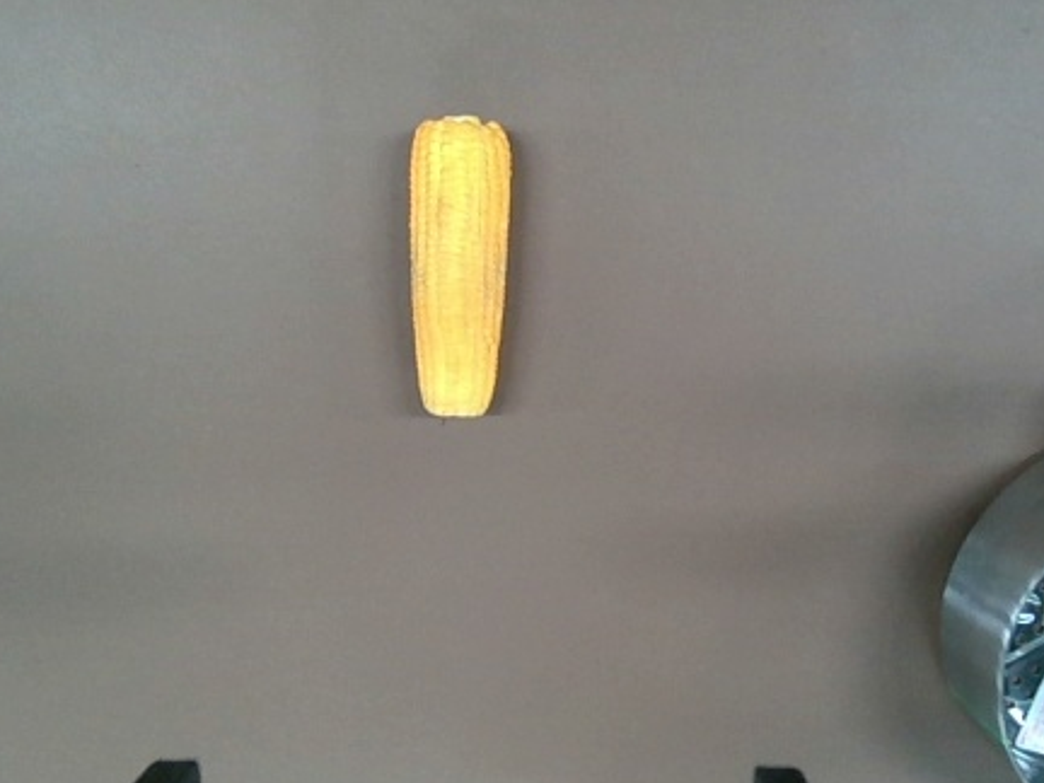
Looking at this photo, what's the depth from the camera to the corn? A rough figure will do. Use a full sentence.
The estimated depth of the corn from the camera is 47 cm.
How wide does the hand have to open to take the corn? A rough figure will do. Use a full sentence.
To grasp the corn, the gripper must open about 5 cm.
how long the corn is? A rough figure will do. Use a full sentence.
Measured along its longest side, the corn is about 15 cm.
